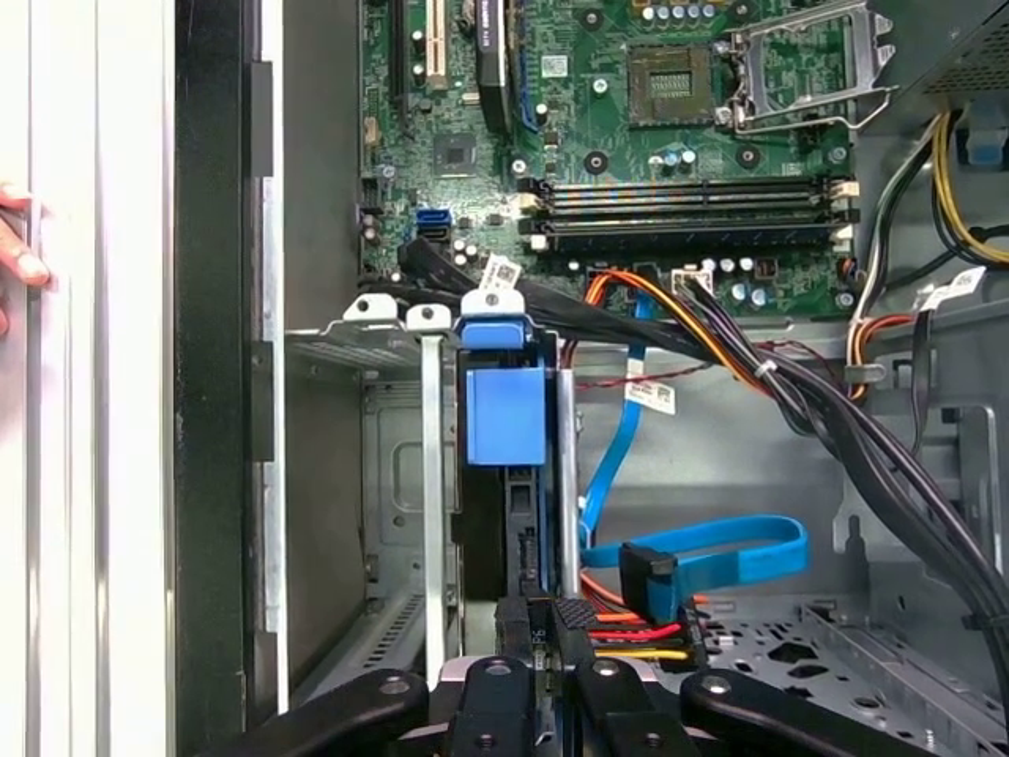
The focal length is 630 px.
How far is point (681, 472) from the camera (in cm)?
32.6
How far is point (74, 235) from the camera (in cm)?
35.3
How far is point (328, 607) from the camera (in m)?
0.253
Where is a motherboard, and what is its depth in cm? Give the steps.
Location: (555, 134)
Opposite edges: (363, 159), (850, 159)
Apparent size = 850 - 363 = 487 px
Actual size ≈ 24.6 cm
Distance from the camera = focal length * actual size / apparent size = 630 * 24.6 / 487 = 31.8 cm
